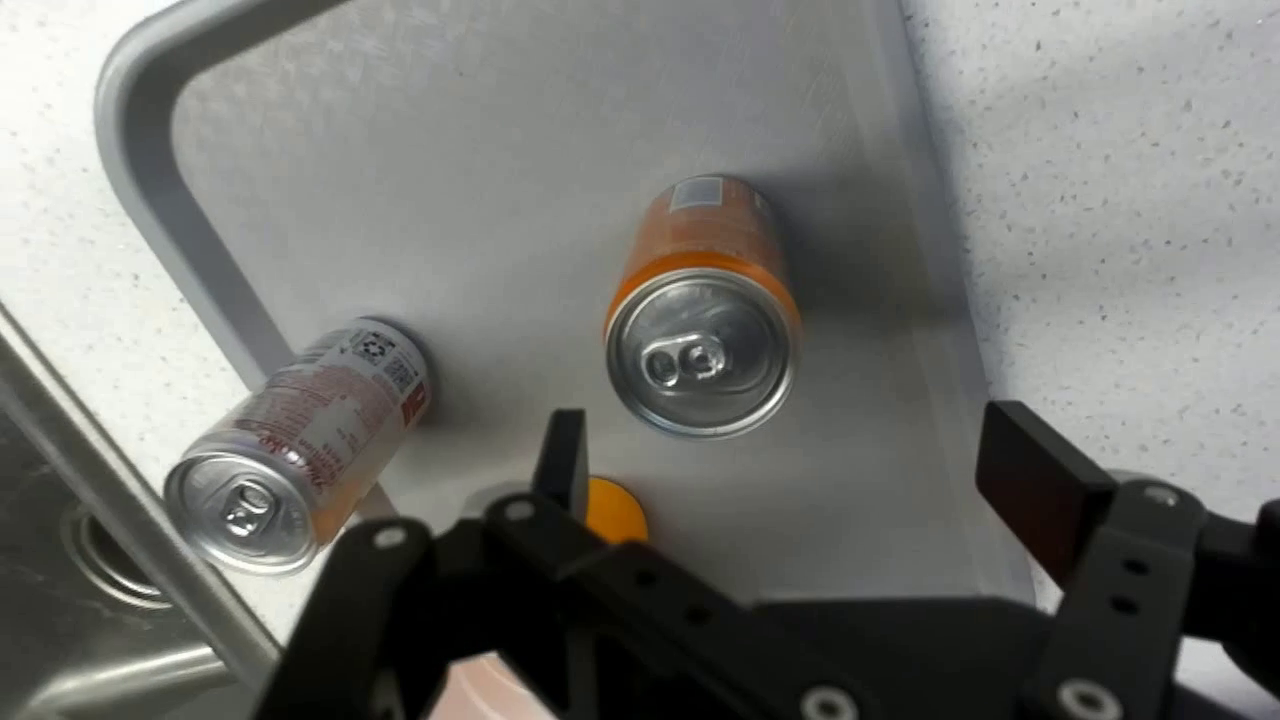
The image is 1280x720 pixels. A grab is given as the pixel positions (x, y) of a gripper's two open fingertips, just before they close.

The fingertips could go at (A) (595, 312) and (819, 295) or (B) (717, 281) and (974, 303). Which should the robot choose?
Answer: A

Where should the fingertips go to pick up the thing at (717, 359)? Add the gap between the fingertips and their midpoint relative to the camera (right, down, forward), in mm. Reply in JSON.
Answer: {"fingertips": [[582, 305], [829, 320]], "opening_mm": 77, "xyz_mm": [18, -12, 230]}

